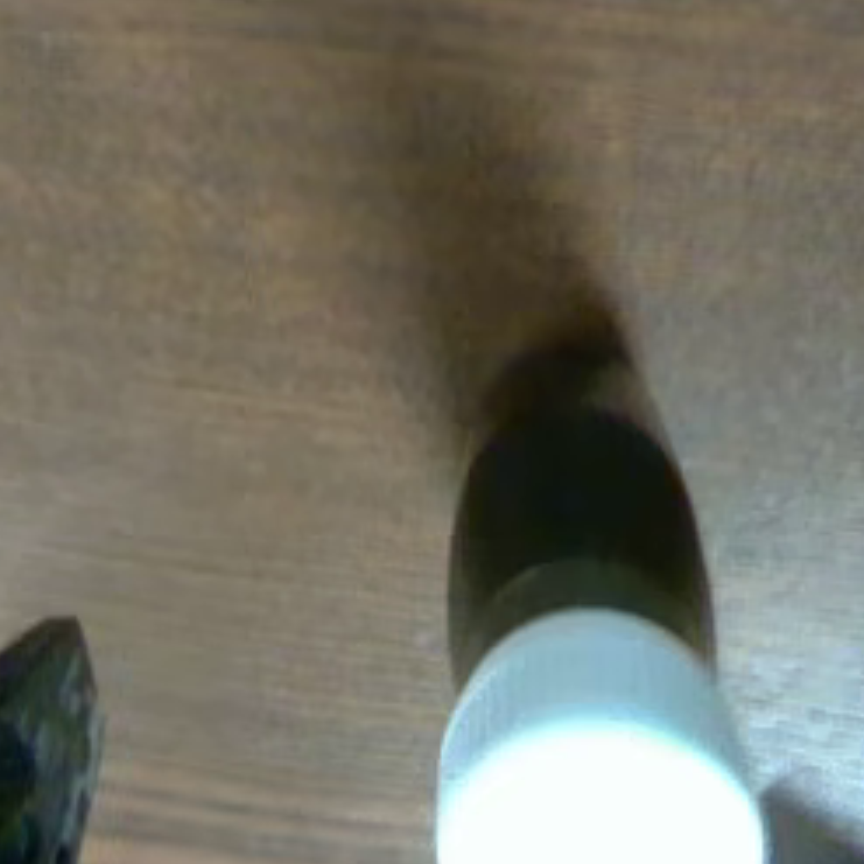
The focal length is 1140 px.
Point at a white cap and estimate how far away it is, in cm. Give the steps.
Location: (596, 806)
Endpoints: (442, 753), (739, 753)
Size in pixels = 739 - 442 = 297 px
Real size ≈ 2.8 cm
Distance = focal length * real size / size in pixels = 1140 * 2.8 / 297 = 10.7 cm
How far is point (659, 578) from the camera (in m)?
0.124
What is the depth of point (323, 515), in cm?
22.1
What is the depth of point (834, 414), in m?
0.213
